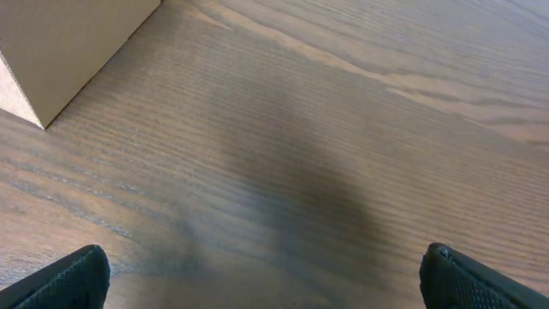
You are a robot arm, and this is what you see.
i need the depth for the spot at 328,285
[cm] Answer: 18.4cm
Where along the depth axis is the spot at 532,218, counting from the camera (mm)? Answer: 257mm
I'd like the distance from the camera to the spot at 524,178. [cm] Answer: 27.6cm
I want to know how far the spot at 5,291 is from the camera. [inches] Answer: 2.6in
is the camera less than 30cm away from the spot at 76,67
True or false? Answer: true
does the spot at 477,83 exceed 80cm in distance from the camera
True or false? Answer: false
